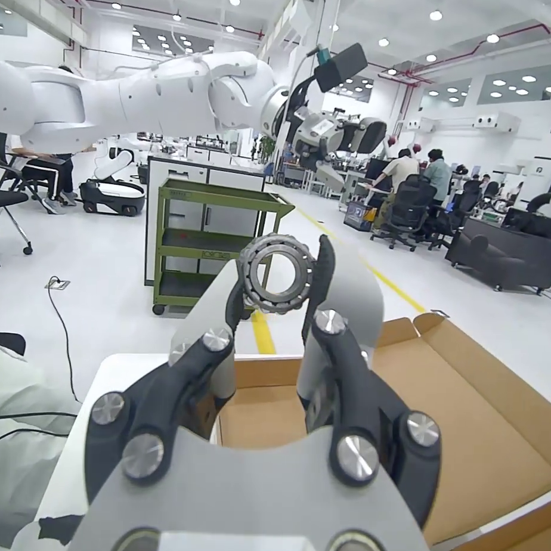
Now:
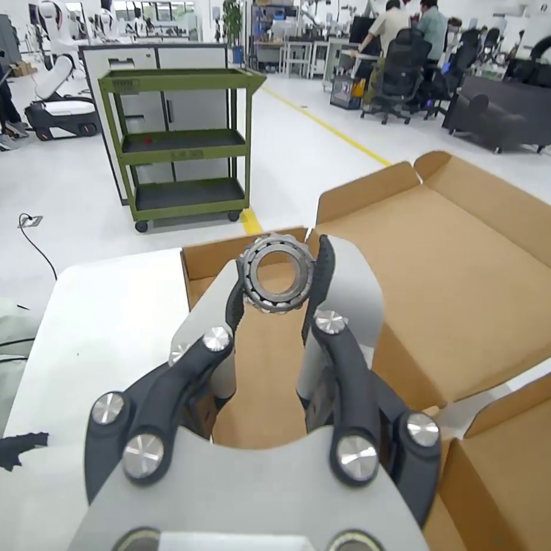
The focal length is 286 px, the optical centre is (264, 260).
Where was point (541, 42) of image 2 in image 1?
[536, 198]
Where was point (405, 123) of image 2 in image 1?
[411, 250]
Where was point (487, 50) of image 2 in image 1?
[487, 200]
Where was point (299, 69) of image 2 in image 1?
[319, 188]
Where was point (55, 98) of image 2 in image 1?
[109, 181]
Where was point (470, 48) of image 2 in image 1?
[471, 194]
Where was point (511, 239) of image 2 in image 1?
[489, 401]
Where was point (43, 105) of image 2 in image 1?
[97, 185]
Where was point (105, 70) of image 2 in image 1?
[164, 178]
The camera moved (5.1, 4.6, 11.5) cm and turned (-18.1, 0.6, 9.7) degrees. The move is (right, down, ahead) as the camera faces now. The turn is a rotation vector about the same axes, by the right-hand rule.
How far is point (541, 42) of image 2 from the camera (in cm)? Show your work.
Same point in image 1: (536, 198)
Lens distortion: too large to triangulate
Estimated depth: about 213.3 cm
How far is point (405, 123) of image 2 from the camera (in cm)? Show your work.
Same point in image 1: (411, 250)
Lens distortion: small
With the camera's turn undone = (411, 250) rotated by (18.1, -0.6, -9.7) degrees = (407, 129)
Parallax in y = 129 - 123 = 6 px, too small to triangulate
Estimated depth: about 328.6 cm
